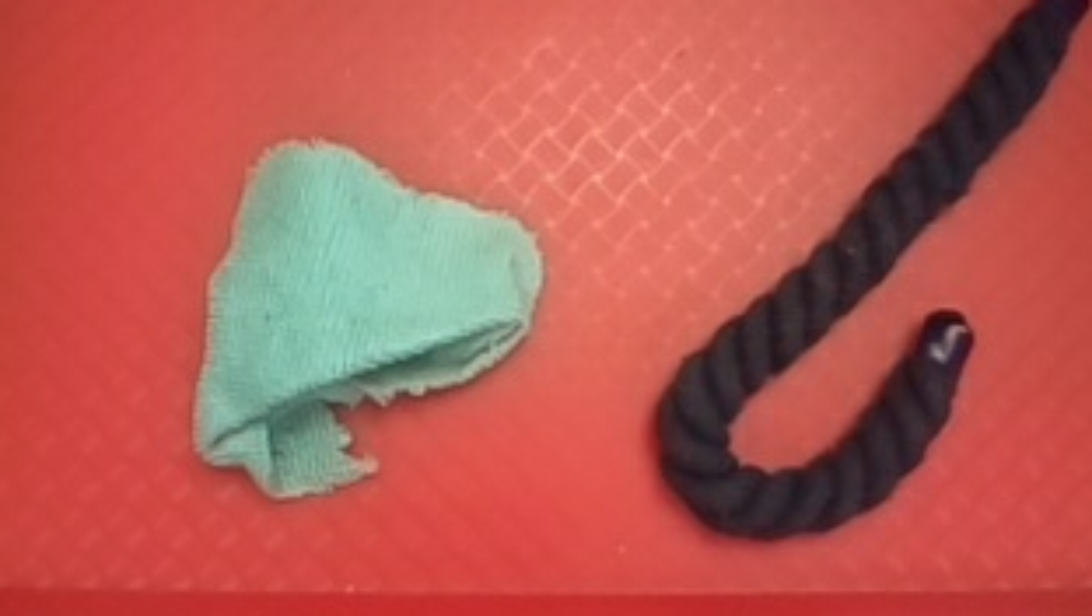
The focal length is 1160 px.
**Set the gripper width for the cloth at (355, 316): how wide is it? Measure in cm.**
6.7 cm

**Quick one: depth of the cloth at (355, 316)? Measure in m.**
0.284 m

